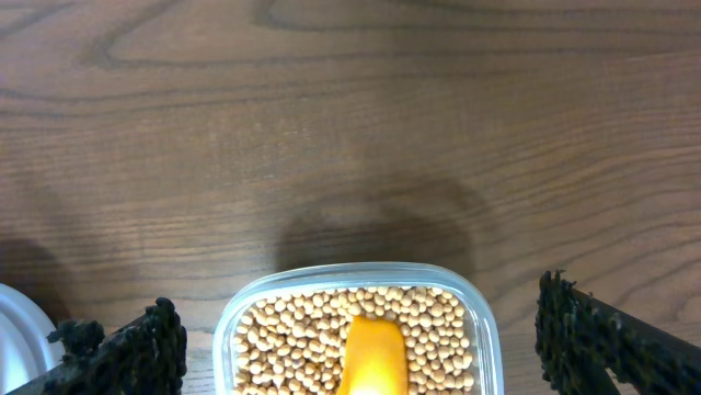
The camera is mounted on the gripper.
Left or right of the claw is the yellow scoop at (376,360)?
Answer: Right.
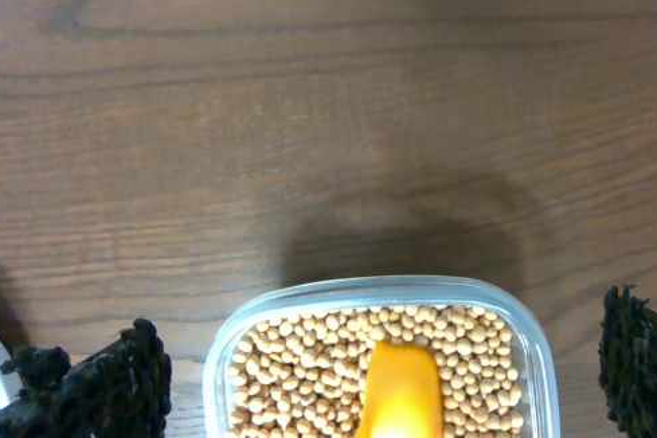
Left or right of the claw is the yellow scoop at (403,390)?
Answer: Right.
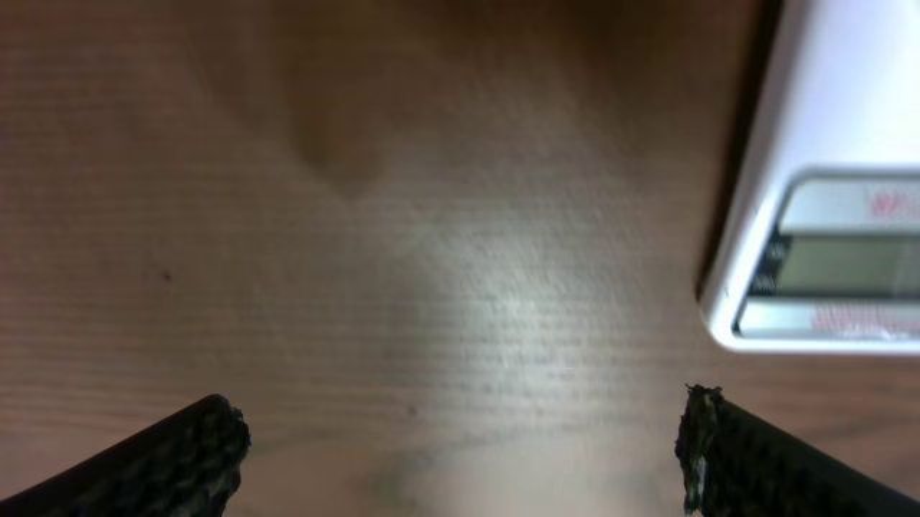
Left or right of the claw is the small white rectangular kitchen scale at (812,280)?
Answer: Right.
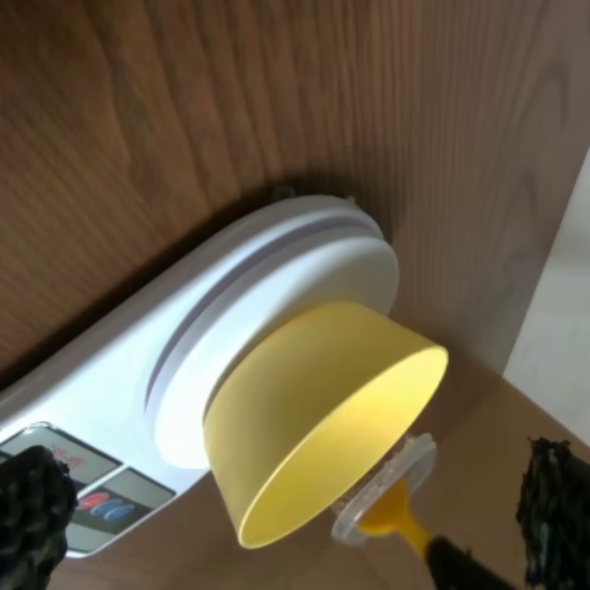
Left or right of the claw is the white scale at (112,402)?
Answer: Left.
